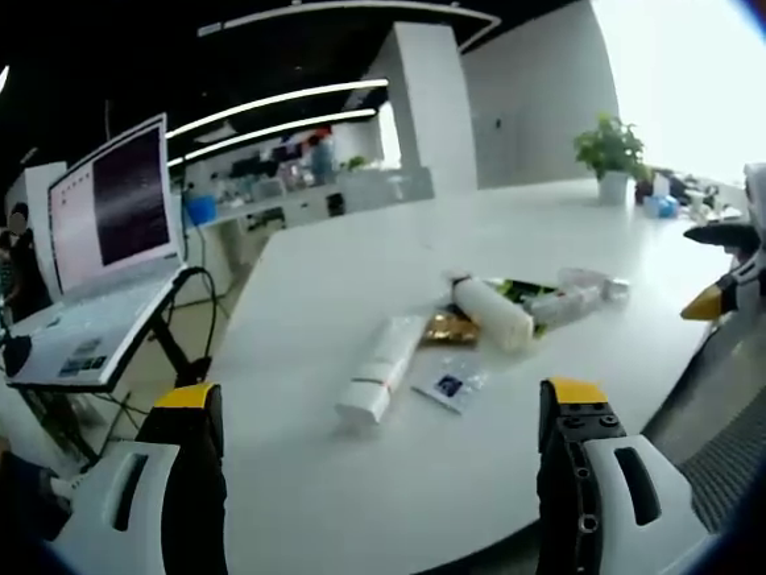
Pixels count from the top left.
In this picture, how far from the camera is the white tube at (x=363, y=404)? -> Maybe 8.5 inches.
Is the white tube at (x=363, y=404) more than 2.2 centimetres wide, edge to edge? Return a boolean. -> true
